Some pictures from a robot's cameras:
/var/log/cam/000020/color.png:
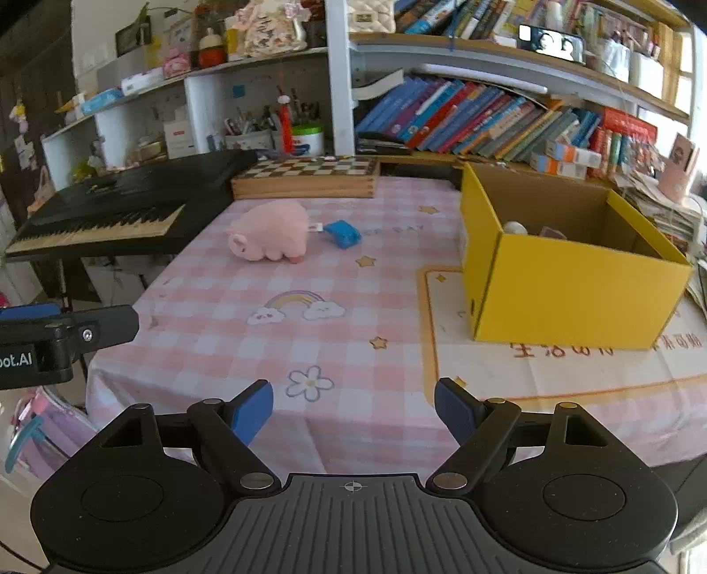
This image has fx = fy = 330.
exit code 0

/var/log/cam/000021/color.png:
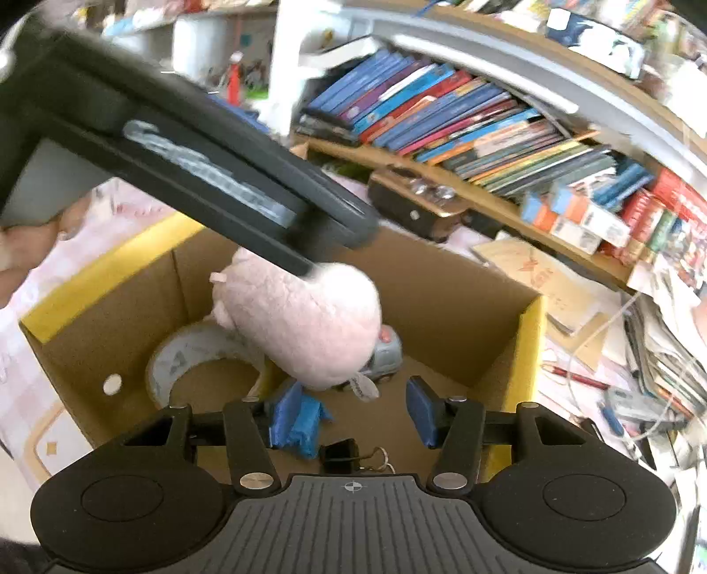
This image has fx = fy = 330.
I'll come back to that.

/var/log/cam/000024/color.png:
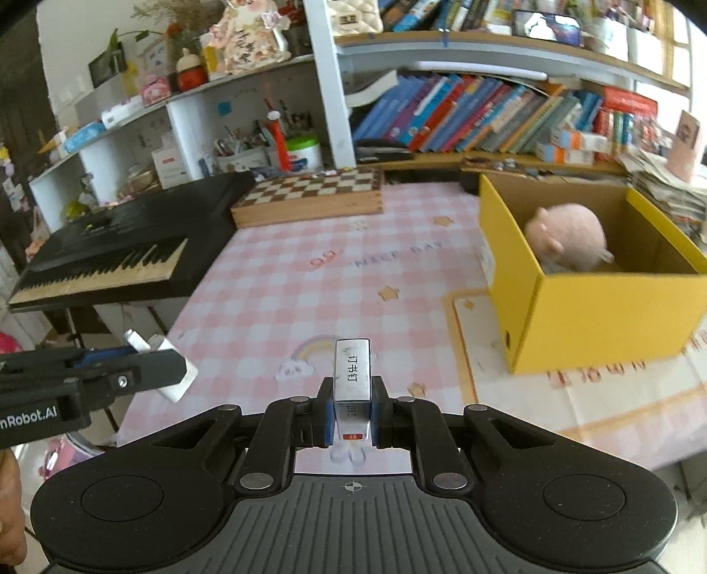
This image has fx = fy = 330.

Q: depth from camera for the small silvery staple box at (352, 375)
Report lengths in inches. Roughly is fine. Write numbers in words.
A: Five inches.
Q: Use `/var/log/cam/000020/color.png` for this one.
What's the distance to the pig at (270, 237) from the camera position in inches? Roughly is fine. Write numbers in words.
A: Fifteen inches.
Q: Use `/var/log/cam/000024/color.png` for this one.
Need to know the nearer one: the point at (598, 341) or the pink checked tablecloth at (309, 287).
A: The point at (598, 341).
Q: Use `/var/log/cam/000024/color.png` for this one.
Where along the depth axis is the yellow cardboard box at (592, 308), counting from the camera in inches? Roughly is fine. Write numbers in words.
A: Eight inches.
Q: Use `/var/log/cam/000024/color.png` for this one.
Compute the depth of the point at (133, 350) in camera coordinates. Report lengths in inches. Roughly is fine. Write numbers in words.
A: Six inches.
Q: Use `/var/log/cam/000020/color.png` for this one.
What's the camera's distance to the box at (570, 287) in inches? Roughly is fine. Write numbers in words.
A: Nine inches.
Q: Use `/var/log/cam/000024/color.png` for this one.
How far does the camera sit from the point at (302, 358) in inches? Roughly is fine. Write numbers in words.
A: Thirteen inches.
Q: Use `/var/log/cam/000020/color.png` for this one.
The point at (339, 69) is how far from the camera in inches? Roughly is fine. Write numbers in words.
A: Twenty-one inches.
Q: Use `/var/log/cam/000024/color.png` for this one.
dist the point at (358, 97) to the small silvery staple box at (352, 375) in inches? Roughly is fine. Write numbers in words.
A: Twenty-five inches.
